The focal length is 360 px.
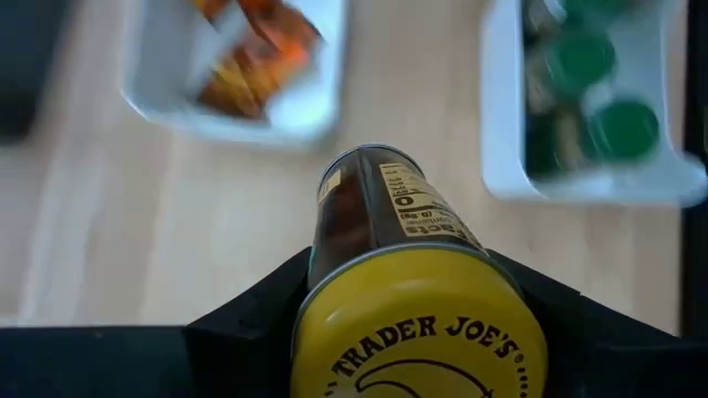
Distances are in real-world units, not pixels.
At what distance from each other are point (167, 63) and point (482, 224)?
0.949 ft

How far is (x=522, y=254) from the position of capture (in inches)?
12.47

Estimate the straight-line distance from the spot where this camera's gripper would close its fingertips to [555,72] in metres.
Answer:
0.187

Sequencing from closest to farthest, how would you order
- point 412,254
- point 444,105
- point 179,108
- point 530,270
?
point 412,254 → point 530,270 → point 179,108 → point 444,105

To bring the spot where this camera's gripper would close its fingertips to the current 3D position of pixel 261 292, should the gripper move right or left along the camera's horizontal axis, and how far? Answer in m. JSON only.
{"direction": "left", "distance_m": 0.030}

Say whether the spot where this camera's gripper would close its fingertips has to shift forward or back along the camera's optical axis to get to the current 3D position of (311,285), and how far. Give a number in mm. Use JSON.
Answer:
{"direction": "back", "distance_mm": 39}

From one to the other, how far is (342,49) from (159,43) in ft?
0.472

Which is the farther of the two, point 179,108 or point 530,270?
point 179,108

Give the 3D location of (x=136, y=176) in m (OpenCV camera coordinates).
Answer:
(-0.188, -0.023, 0.303)

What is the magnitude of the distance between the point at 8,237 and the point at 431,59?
1.289 feet

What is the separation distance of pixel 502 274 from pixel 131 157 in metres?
0.330

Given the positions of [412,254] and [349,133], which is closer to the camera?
[412,254]

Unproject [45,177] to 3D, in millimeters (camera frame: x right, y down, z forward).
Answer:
(-263, -22, 299)

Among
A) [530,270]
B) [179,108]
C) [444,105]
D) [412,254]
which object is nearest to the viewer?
[412,254]

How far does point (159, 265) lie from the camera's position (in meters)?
0.298

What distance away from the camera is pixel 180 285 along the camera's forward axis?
29.8cm

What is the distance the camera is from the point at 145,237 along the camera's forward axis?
29.9 centimetres

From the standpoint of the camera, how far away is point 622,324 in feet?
0.203

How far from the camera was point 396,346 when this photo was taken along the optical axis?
56 mm

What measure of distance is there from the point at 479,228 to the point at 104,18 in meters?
0.381

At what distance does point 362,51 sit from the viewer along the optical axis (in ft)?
1.067

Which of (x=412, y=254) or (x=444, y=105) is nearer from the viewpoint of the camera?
(x=412, y=254)

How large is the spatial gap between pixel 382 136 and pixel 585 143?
0.156 meters

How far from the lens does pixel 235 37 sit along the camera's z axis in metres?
0.308

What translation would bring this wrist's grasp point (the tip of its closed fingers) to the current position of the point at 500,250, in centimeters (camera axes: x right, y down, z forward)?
(11.7, 2.3, 20.6)

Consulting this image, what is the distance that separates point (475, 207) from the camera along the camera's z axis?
318 mm

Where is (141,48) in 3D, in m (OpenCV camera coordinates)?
(-0.145, -0.104, 0.238)
